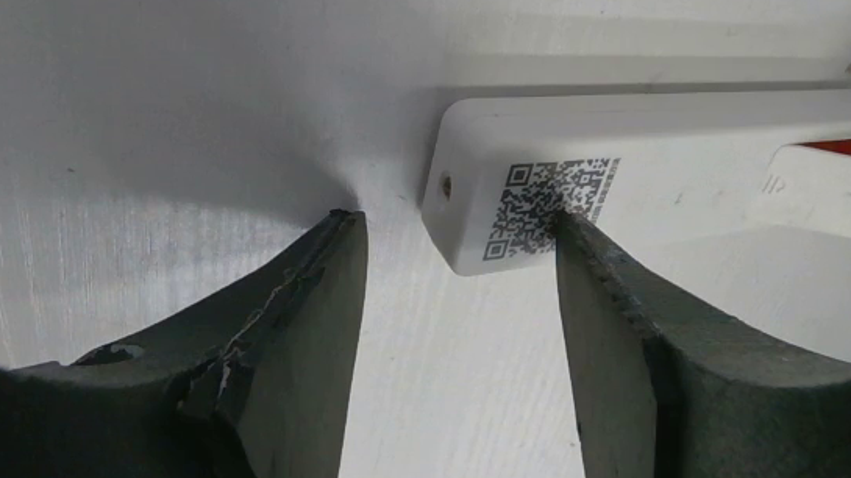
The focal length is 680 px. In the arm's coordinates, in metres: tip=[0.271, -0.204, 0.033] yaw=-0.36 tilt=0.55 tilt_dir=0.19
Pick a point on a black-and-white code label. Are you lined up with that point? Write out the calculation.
Black-and-white code label: at (547, 186)
Going straight down, the gripper lands at: (460, 229)
Gap right in the picture ≈ 0.015 m
Gap up in the picture ≈ 0.013 m
Picture right, in the arm's axes = (cos(yaw), sin(yaw)) = (cos(-0.36), sin(-0.36)) = (0.936, -0.352)
Picture up, in the arm's axes = (-sin(yaw), cos(yaw)) = (0.352, 0.936)
Move = gap right × picture right + gap up × picture up = 0.015 × (0.936, -0.352) + 0.013 × (0.352, 0.936) = (0.019, 0.007) m
New position = tip + move = (0.271, -0.204) + (0.019, 0.007) = (0.290, -0.197) m
Length of the move = √(0.019² + 0.007²) = 0.02025 m
Lined up (within 0.02 m)? 0.02025 ≥ 0.02, so no
